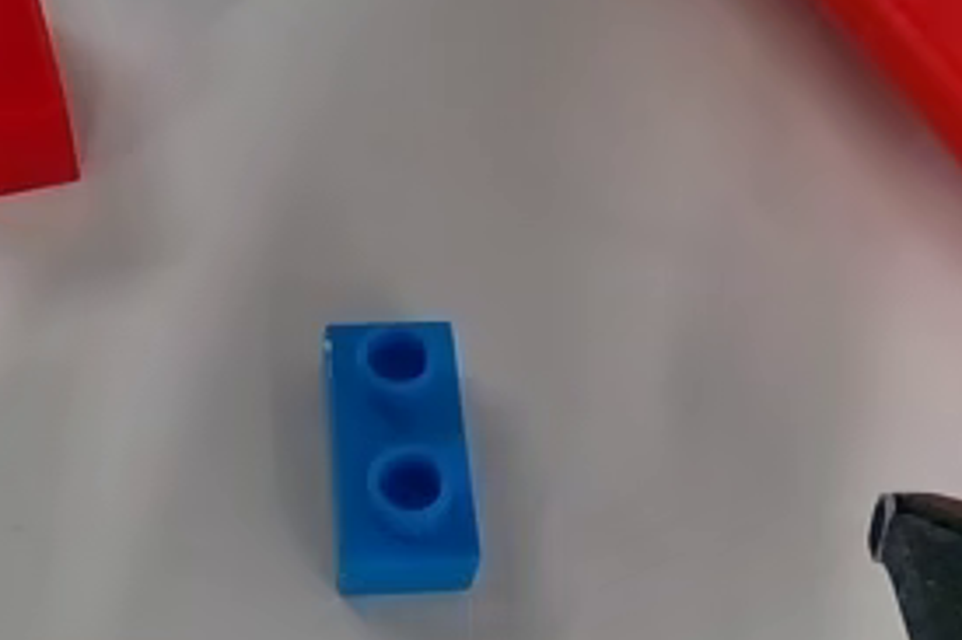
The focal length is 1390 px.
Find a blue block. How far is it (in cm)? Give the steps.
Location: (404, 484)
Endpoints: (393, 326), (409, 592)
Size in the image = √((409 - 393)² + (592 - 326)²) = 266 px
Physical size ≈ 3.2 cm
Distance = focal length × physical size / size in the image = 1390 × 3.2 / 266 = 16.7 cm
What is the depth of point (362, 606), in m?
0.169
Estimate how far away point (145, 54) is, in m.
0.208
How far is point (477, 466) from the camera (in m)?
0.179
